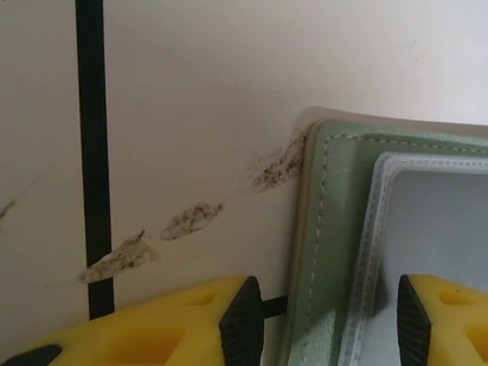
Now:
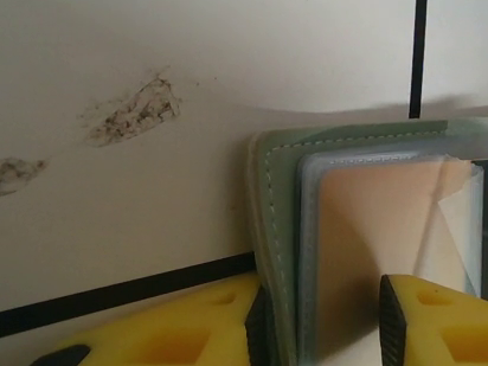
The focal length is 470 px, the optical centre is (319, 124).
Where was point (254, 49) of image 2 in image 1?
[373, 106]
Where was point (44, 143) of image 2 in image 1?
[222, 191]
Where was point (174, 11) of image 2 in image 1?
[315, 81]
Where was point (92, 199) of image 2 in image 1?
[254, 233]
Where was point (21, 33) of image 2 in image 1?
[210, 108]
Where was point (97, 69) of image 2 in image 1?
[260, 131]
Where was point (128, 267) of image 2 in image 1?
[276, 286]
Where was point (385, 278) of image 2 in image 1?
on the gripper
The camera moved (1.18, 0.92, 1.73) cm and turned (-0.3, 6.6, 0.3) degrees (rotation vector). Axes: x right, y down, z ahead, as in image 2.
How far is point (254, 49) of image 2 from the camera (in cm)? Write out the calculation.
In image 1: (373, 106)
Lens distortion: small
With the camera's turn undone = (373, 106) rotated by (0.3, -6.6, -0.3) degrees = (319, 104)
Shift in x = 319 − 254 = 65 px
Pixels from centre = 319 − 319 = 0 px
Depth = (focal length × move right − pixels from centre × move ahead) / shift = (470 × 1.18 − 0 × 1.73) / 65 = (554.6 − 0) / 65 = 554.6 / 65 = 8.5 cm
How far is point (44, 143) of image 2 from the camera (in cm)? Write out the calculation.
In image 1: (222, 191)
Lens distortion: small
With the camera's turn undone = (222, 191) rotated by (0.3, -6.6, -0.3) degrees = (164, 191)
Shift in x = 164 − 44 = 120 px
Pixels from centre = 164 − 319 = -155 px
Depth = (focal length × move right − pixels from centre × move ahead) / shift = (470 × 1.18 − (-155) × 1.73) / 120 = (554.6 − (-268.15)) / 120 = 822.75 / 120 = 6.9 cm
